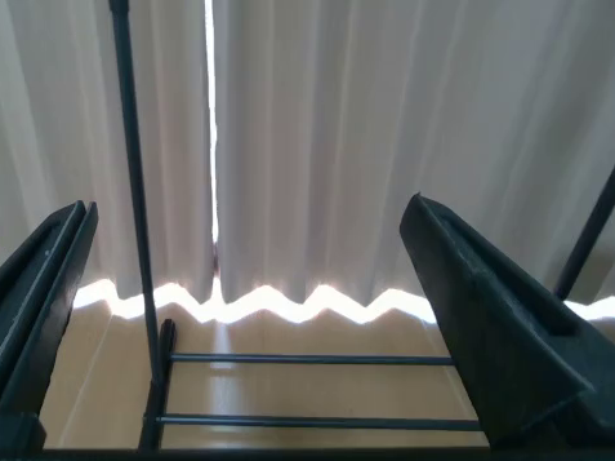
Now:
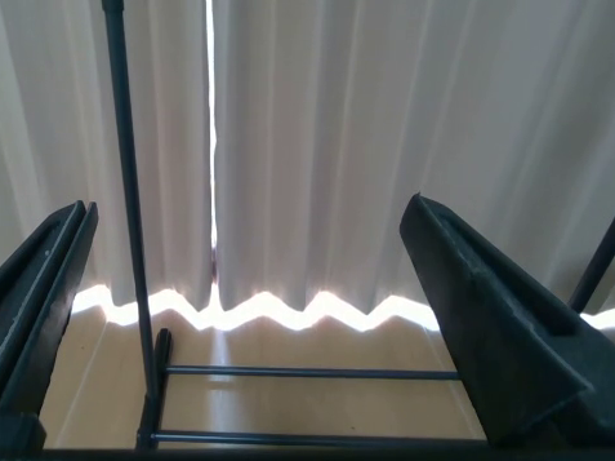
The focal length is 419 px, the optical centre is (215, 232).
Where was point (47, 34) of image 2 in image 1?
[55, 36]
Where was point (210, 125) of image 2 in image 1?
[211, 124]
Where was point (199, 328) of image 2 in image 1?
[201, 321]
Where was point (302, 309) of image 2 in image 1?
[302, 302]
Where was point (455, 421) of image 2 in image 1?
[449, 403]
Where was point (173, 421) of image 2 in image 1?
[177, 405]
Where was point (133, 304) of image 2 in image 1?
[138, 296]
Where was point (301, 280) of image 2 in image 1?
[300, 274]
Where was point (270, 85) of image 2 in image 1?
[269, 84]
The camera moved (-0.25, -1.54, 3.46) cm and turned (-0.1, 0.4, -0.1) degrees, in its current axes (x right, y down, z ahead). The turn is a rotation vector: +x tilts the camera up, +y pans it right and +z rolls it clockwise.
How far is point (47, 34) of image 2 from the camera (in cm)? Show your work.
Same point in image 1: (55, 36)
Lens distortion: small
Corrected for the turn = (55, 36) rotated by (0.1, -0.4, 0.1) degrees = (52, 34)
Parallax in x = 52 − 47 = 5 px, too small to triangulate
Depth by eye ≈ 78.4 cm
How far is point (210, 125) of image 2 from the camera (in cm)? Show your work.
Same point in image 1: (211, 124)
Lens distortion: small
Corrected for the turn = (211, 124) rotated by (0.1, -0.4, 0.1) degrees = (208, 123)
Parallax in x = 208 − 210 = -2 px, too small to triangulate
Depth by eye ≈ 85.0 cm
